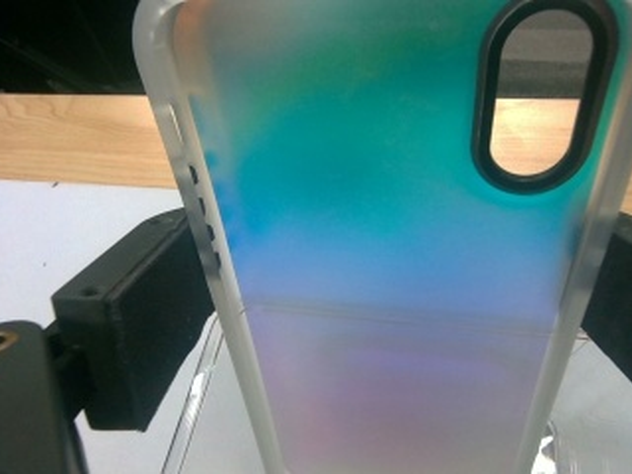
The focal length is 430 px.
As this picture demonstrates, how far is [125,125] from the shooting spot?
12.50 inches

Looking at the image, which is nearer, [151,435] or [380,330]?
[380,330]

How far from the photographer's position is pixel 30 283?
8.79 inches

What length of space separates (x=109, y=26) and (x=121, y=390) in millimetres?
1367

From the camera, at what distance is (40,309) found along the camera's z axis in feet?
0.699

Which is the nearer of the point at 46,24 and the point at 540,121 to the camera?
the point at 540,121

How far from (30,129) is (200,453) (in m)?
0.288

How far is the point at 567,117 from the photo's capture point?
9.61 inches

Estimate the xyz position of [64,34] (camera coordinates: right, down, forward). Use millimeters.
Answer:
(-662, -536, 1193)

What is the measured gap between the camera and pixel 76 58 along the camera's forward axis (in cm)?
124.8

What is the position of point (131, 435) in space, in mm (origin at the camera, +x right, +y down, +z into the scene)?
(-70, 76, 171)

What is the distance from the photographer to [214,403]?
0.170m

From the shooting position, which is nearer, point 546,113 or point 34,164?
point 546,113

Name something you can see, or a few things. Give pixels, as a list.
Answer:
- clear stand (204, 394)
- translucent phone case (401, 245)

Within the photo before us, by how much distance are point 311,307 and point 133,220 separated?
17.9 centimetres

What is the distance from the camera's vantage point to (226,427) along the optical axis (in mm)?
164

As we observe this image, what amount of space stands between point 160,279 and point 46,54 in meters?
1.435

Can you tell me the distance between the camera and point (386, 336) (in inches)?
3.28
